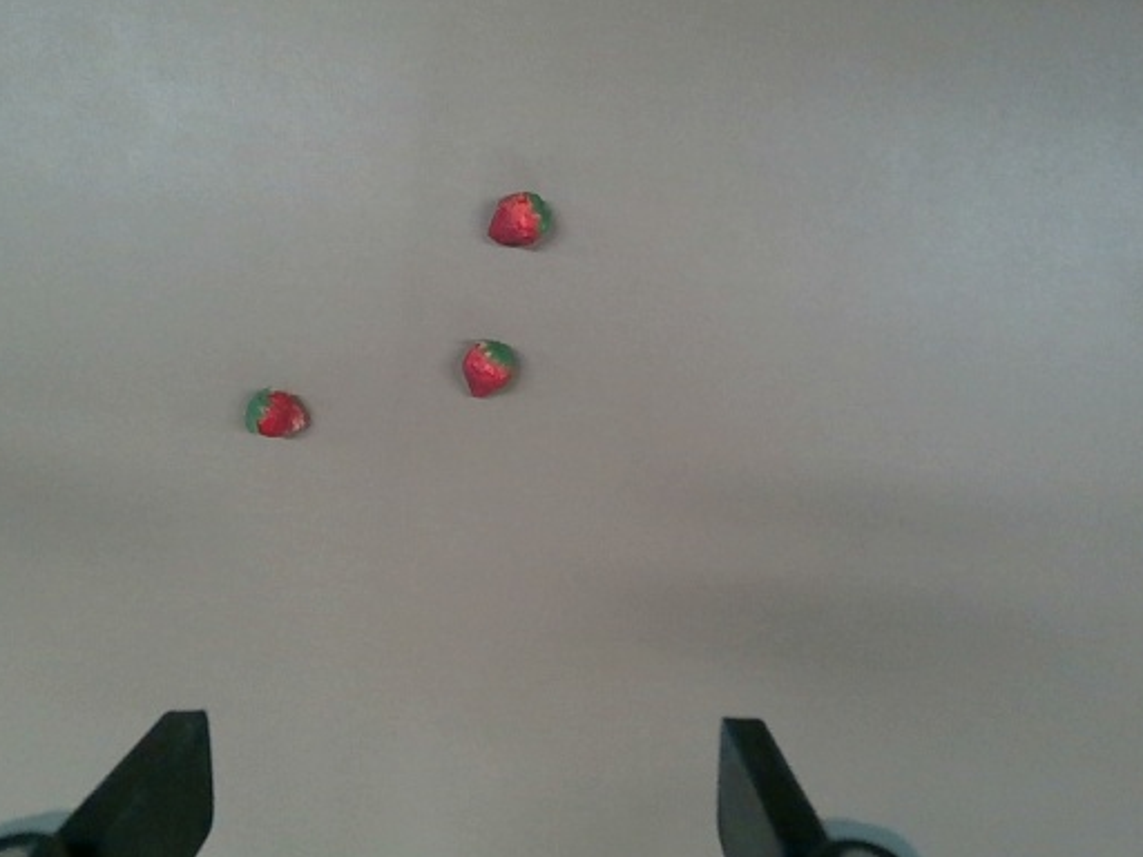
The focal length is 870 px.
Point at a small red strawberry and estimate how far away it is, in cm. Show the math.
Position in the image: (521, 224)
Edge pixels: (492, 219), (552, 219)
Span in the image = 552 − 492 = 60 px
True span ≈ 3.7 cm
Depth = focal length × true span ÷ span in the image = 870 × 3.7 ÷ 60 = 53.6 cm
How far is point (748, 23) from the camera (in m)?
0.522
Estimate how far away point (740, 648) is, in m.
0.598
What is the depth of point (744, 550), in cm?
58.5
